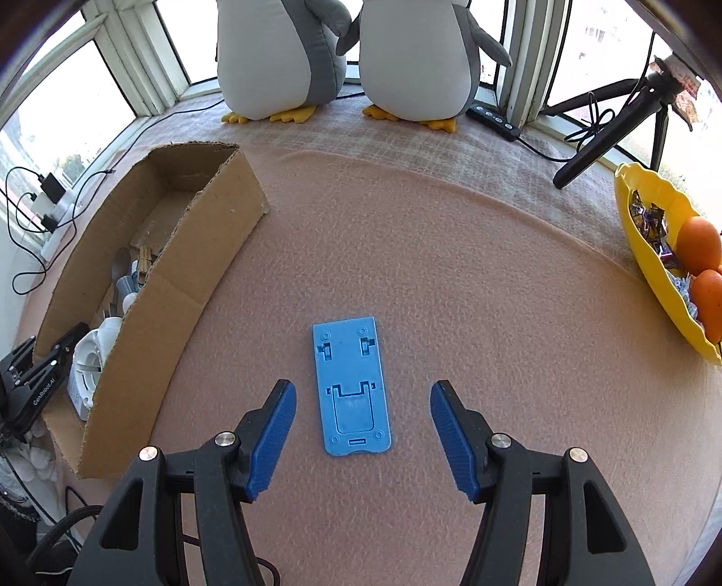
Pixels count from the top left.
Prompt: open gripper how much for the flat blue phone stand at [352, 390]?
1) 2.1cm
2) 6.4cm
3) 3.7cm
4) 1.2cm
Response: 3

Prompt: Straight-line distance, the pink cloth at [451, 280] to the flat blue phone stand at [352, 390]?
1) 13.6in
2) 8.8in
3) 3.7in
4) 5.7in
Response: 3

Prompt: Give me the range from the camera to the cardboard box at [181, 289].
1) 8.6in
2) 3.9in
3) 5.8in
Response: 3

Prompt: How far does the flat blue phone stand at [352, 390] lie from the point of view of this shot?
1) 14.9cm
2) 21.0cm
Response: 1

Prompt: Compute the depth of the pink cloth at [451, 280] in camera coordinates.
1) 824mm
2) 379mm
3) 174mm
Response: 3

